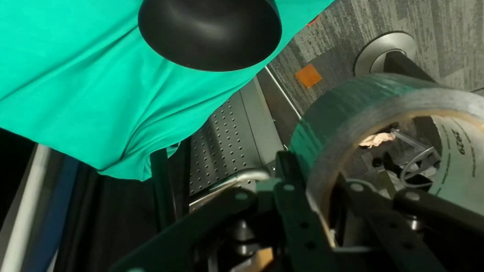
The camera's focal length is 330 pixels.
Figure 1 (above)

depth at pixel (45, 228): 0.806 m
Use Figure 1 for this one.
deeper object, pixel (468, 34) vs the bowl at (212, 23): Pixel (468, 34)
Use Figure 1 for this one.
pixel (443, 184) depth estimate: 0.176 m
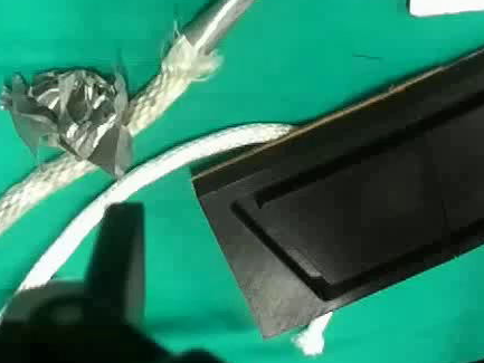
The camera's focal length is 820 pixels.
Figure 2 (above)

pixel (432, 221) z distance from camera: 0.602 m
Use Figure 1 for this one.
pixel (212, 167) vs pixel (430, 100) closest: Pixel (430, 100)
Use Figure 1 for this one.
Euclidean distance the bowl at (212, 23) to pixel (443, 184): 0.344 m
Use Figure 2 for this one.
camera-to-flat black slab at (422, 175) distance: 0.574 m
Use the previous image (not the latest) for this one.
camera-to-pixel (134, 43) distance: 0.449 m
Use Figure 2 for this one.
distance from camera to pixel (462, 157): 0.575 m
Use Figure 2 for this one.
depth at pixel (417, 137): 0.552 m
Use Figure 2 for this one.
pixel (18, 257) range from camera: 0.550 m
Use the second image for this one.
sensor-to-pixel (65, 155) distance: 0.508 m
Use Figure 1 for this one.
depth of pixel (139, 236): 0.555 m
